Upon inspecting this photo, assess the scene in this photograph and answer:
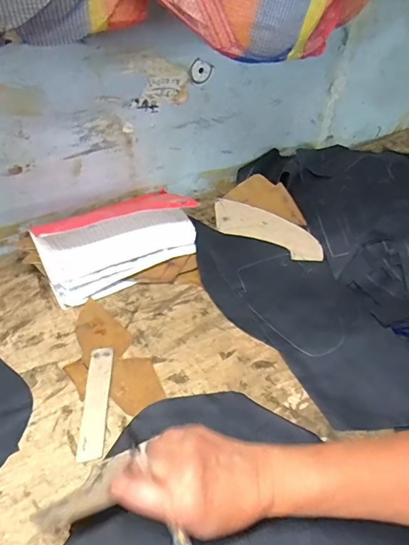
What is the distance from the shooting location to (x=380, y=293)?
1.696 feet

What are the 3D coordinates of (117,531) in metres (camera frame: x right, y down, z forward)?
(-0.069, 0.206, 0.333)

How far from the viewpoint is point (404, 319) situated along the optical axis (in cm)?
48.4

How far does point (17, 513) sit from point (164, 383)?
17.1 centimetres

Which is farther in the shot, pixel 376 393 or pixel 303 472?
pixel 376 393

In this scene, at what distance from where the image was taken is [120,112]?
53.8cm

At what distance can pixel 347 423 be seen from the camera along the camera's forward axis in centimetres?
42.5

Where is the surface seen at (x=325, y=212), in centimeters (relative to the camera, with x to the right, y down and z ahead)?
(17.2, -8.5, 59.7)

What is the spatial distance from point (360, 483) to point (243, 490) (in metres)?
0.089

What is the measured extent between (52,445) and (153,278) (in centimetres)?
22.5

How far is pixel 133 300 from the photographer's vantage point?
0.521 m

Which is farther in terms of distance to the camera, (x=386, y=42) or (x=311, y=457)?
(x=386, y=42)

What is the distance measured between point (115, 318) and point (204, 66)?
1.144ft

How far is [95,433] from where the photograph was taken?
40.1cm

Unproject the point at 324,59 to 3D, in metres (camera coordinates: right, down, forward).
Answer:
(0.187, -0.333, 0.655)

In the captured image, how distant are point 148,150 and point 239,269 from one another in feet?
0.707

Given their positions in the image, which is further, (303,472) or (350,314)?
(350,314)

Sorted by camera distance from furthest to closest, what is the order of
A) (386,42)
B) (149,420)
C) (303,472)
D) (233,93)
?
(386,42) → (233,93) → (149,420) → (303,472)

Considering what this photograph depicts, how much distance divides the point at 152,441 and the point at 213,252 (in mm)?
295

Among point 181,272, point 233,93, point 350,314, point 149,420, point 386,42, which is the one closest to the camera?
point 149,420

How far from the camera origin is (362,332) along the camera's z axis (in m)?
0.484

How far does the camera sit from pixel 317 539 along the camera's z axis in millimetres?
349

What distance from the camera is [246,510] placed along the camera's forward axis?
31.0 cm
